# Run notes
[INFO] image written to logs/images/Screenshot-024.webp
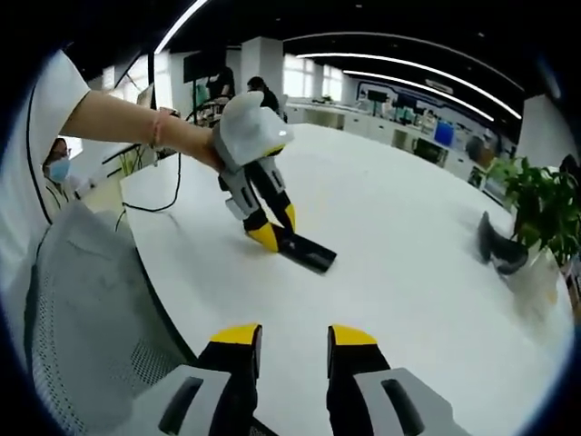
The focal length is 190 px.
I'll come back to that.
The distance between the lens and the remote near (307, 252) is 25.8 centimetres.
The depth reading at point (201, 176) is 46.8 centimetres.
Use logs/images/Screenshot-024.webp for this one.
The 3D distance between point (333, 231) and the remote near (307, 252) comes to 8.1 centimetres.
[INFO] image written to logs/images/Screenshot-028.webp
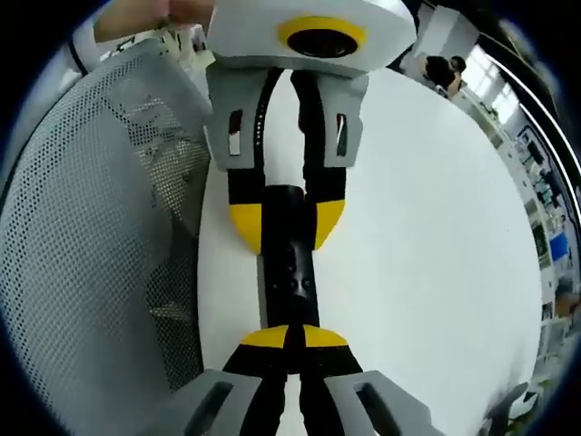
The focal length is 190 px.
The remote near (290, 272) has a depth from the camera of 13.9 centimetres.
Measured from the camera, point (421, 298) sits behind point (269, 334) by 6.2 centimetres.
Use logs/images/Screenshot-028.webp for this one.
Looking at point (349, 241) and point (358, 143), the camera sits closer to point (358, 143).
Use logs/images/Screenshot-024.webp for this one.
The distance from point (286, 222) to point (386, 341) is 21.3 centimetres.
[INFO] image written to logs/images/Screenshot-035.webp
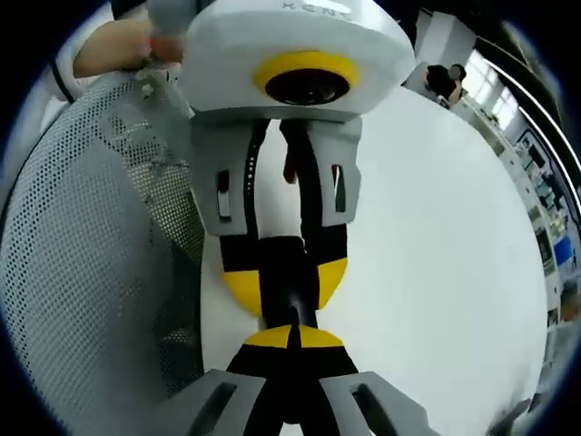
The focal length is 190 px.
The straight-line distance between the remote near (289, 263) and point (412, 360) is 15.7 centimetres.
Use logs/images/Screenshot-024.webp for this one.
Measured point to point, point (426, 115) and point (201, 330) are 535.8 centimetres apart.
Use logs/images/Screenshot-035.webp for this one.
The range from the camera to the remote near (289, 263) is 14.1 centimetres.
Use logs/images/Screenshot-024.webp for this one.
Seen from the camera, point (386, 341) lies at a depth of 17.3 centimetres.
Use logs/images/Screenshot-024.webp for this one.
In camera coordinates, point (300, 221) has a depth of 33.3 centimetres.
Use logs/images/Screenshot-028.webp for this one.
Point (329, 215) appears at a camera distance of 13.5 centimetres.
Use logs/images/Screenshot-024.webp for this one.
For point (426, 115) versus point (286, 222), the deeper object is point (426, 115).
